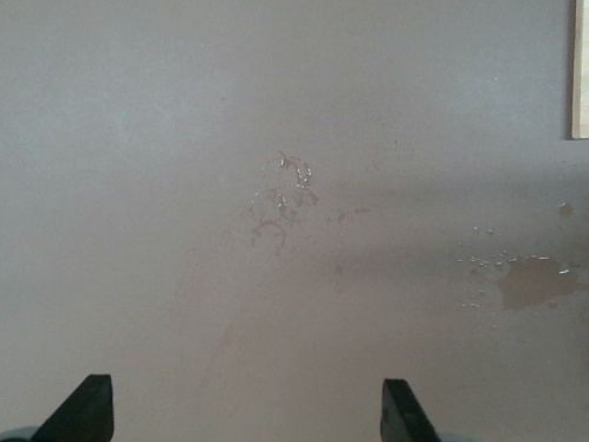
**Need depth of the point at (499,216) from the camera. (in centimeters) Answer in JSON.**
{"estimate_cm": 58.6}

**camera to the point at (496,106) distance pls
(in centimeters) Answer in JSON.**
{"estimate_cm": 56.4}

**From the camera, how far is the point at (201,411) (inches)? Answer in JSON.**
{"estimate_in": 24.4}

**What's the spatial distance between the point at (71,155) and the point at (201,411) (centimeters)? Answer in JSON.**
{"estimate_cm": 38.1}

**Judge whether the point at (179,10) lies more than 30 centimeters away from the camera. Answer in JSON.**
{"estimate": true}

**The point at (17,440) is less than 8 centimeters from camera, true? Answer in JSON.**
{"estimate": false}

